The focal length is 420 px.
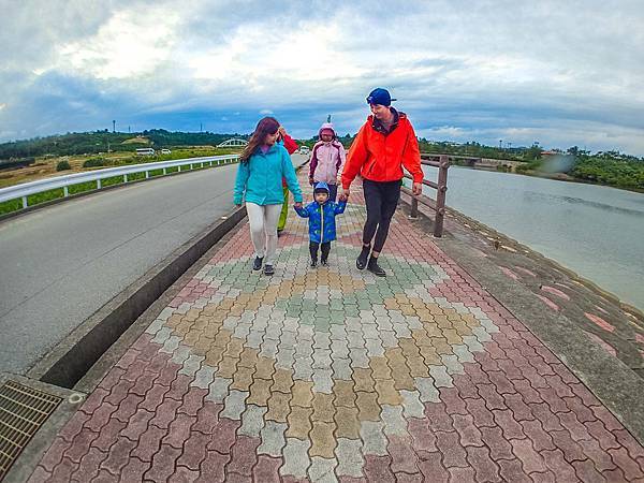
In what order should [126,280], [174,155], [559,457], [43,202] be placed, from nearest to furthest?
[559,457], [126,280], [43,202], [174,155]

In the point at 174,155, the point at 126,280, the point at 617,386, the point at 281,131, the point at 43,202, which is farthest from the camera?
the point at 174,155

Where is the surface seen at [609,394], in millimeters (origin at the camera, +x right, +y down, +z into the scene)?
(1779, 948, 2617)

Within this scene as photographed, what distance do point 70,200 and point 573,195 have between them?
2412 cm

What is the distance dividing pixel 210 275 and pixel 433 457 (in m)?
3.34

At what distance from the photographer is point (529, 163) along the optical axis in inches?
1141

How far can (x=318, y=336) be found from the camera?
332 cm

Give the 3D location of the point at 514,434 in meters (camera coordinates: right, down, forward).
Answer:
(1.05, 1.05, 2.30)

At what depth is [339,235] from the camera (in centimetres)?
704

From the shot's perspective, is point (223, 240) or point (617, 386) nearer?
point (617, 386)

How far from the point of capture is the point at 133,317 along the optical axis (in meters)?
3.89

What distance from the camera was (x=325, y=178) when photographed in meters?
6.09

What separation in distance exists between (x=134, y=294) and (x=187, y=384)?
5.28 ft

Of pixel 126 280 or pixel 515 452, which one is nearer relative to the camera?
pixel 515 452

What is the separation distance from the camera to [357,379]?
2758 millimetres

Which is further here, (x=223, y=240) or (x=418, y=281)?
(x=223, y=240)

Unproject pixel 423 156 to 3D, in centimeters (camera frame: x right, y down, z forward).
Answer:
(220, -185, 915)

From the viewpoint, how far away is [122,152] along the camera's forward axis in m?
43.8

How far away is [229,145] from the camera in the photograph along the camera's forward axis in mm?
66625

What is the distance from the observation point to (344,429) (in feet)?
7.54

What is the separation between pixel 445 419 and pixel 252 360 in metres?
1.33

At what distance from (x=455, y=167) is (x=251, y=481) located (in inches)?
1755

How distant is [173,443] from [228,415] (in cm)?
32
